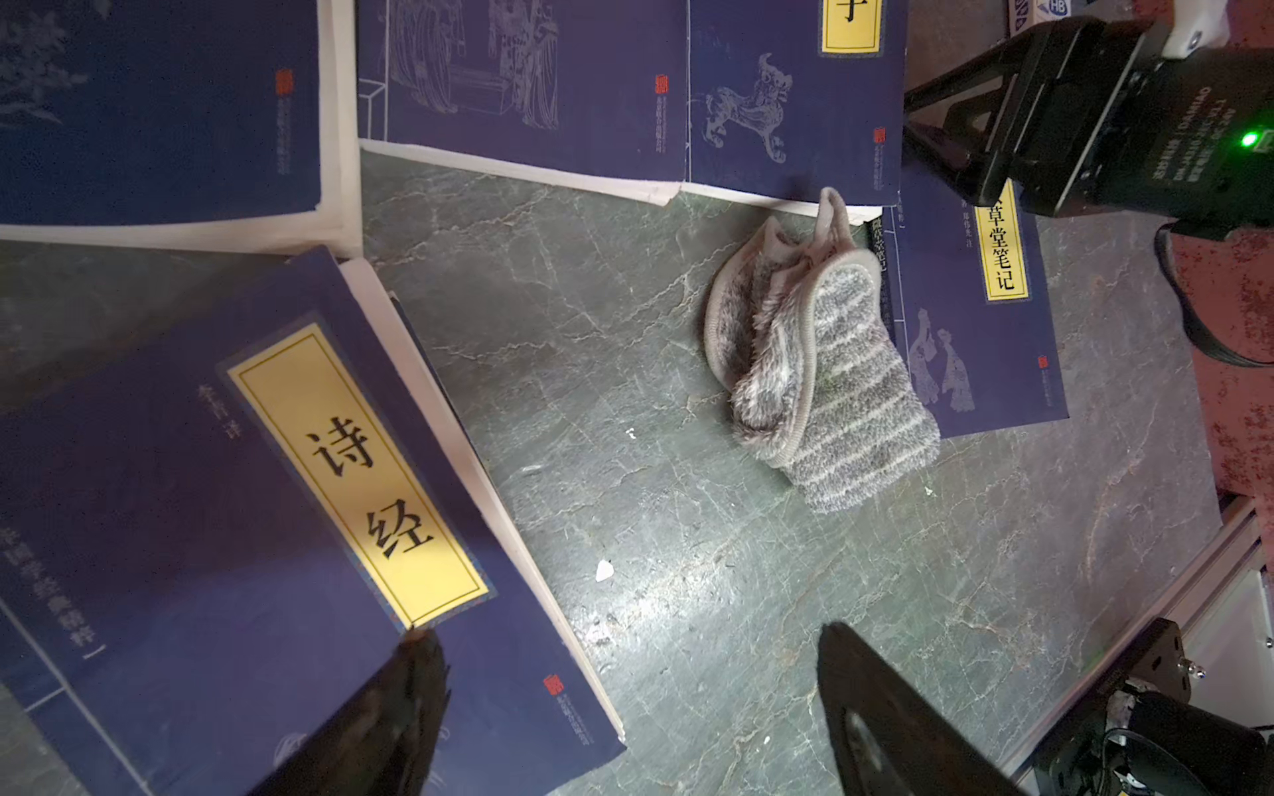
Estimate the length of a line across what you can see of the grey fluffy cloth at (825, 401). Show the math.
True span ~ 13.1 cm
Edges: (762, 227), (862, 501)
Span in the image = sqrt((862 - 762)**2 + (501 - 227)**2) = 292 px
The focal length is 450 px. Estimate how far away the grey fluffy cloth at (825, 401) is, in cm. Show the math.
Distance = focal length * true span / span in the image = 450 * 13.1 / 292 = 20.2 cm
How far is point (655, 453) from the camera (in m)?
0.215
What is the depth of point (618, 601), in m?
0.206
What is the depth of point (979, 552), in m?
0.300
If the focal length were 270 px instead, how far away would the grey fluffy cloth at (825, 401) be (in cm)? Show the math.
Distance = focal length * true span / span in the image = 270 * 13.1 / 292 = 12.1 cm
